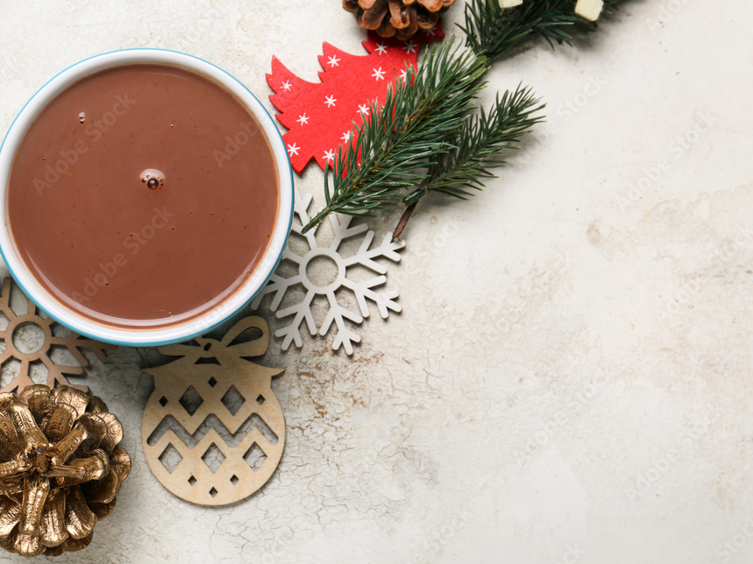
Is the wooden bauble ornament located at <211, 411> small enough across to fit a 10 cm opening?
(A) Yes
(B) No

A

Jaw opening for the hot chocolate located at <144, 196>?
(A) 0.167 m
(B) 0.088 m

B

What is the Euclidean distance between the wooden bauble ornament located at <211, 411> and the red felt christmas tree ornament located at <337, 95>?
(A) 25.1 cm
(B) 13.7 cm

B

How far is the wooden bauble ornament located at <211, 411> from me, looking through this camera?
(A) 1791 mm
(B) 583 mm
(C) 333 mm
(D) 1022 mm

C

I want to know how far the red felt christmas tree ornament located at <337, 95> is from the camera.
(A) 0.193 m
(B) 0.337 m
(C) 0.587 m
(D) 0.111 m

B

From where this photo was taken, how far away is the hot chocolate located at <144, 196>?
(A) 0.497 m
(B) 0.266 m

B

